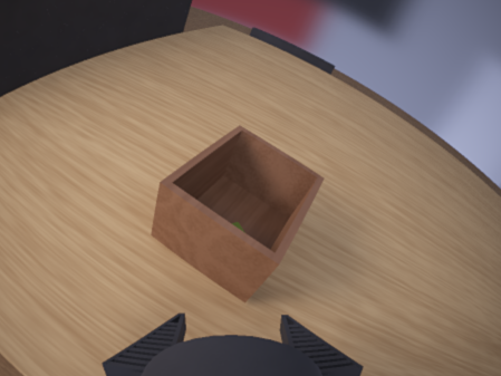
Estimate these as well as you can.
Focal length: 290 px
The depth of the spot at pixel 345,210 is 36.1 cm.
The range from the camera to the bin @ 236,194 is 30.5 cm.
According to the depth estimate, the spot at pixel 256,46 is 77.5 cm from the camera.
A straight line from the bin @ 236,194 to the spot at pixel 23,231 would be 21.4 cm long.
